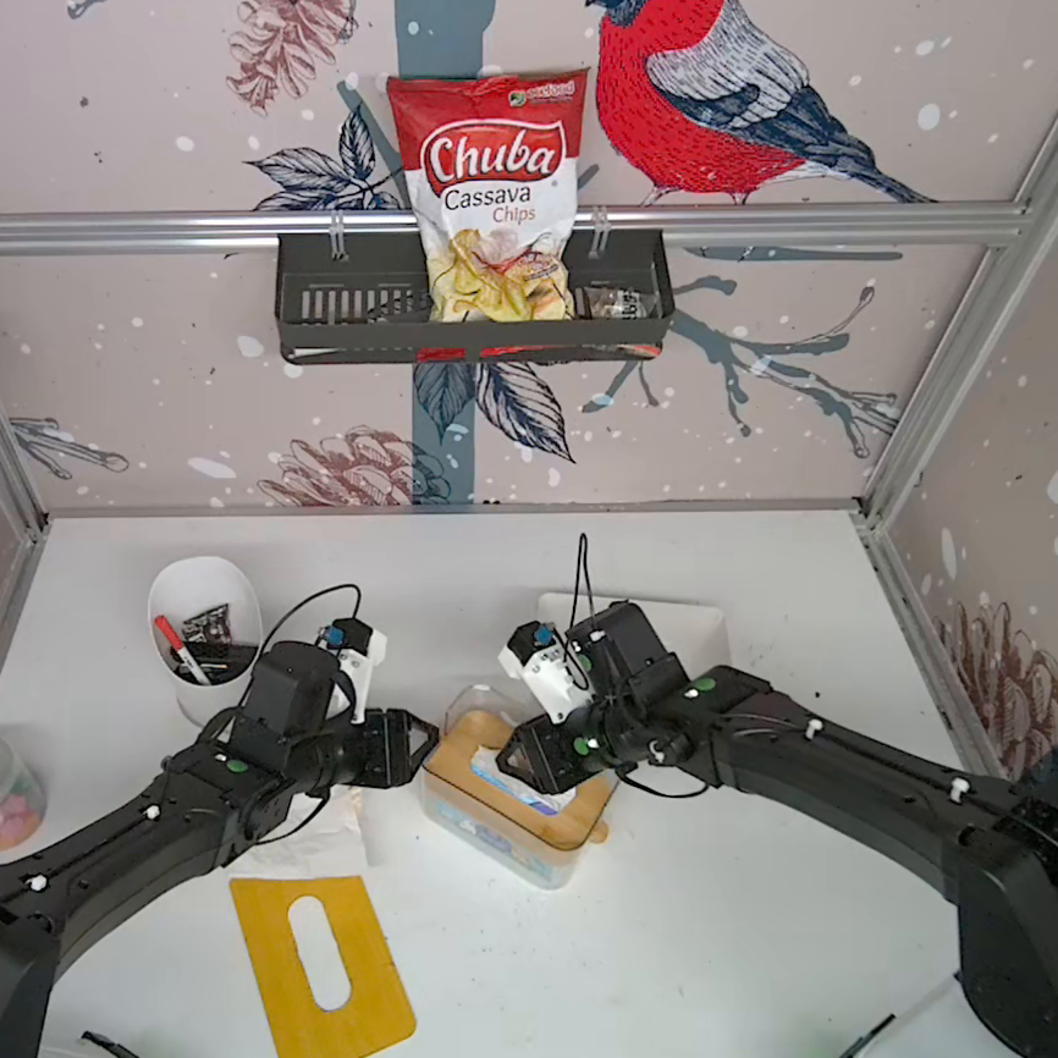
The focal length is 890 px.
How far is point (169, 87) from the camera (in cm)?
87.5
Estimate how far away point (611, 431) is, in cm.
121.1
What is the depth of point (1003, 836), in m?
0.467
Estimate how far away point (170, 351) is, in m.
1.095
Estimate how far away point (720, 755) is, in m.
0.621
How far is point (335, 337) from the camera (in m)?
0.922
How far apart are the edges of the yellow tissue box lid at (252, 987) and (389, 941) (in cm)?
13.3
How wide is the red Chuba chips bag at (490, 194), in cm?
15.4
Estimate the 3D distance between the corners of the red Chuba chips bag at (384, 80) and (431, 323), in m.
0.219
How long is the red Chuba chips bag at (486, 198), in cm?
21.8
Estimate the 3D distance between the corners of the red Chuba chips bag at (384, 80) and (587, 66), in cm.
18.4
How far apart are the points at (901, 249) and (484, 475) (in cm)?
56.6
